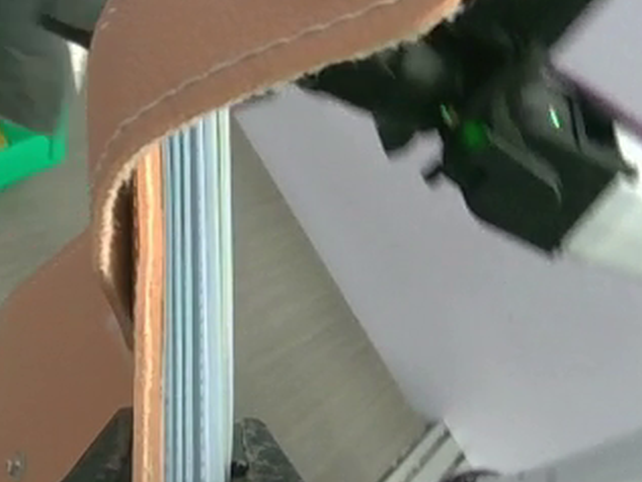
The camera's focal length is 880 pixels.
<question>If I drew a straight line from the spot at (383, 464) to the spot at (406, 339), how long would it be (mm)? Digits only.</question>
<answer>158</answer>
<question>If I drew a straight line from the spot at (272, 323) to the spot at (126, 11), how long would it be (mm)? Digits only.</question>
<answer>724</answer>
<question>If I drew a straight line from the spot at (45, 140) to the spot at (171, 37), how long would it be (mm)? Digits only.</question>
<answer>558</answer>
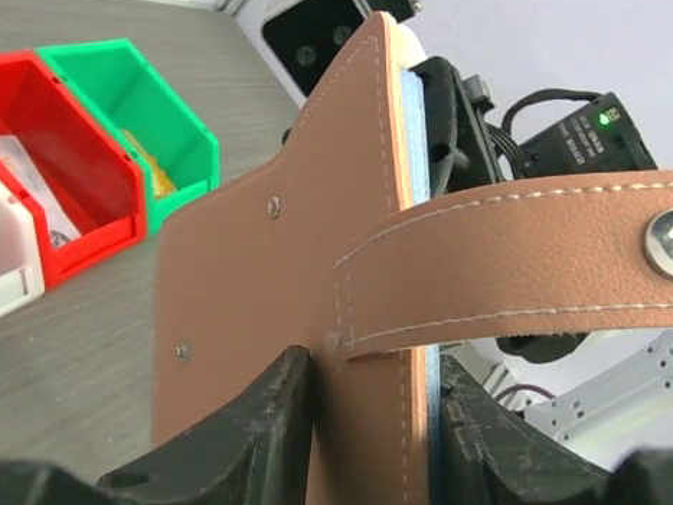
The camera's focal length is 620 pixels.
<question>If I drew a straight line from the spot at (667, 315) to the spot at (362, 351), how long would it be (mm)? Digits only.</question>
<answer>54</answer>
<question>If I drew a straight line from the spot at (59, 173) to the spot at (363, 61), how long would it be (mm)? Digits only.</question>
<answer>521</answer>
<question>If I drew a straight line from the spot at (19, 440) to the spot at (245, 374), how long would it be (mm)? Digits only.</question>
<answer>348</answer>
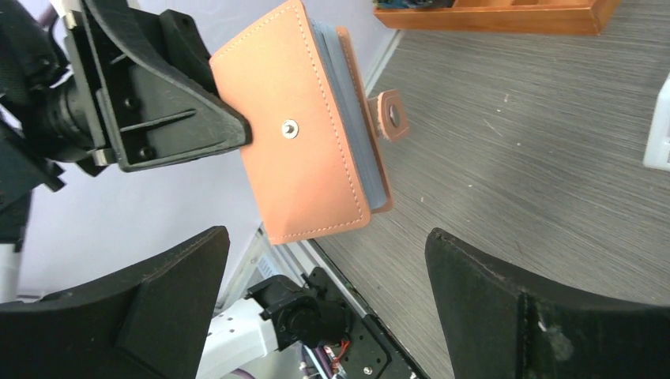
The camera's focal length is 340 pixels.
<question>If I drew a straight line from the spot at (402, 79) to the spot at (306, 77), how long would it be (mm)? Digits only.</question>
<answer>457</answer>
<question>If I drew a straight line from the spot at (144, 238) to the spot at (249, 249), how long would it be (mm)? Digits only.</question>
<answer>213</answer>
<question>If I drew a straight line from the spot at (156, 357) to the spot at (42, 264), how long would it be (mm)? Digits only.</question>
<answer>634</answer>
